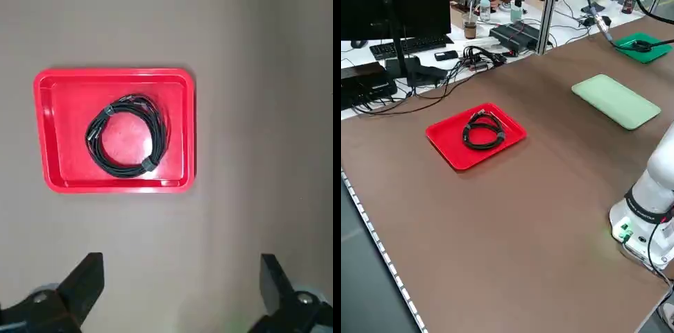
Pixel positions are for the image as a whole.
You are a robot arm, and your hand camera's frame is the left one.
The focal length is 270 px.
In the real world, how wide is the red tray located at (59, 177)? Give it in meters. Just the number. 0.336
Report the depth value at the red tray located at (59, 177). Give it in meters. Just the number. 0.609
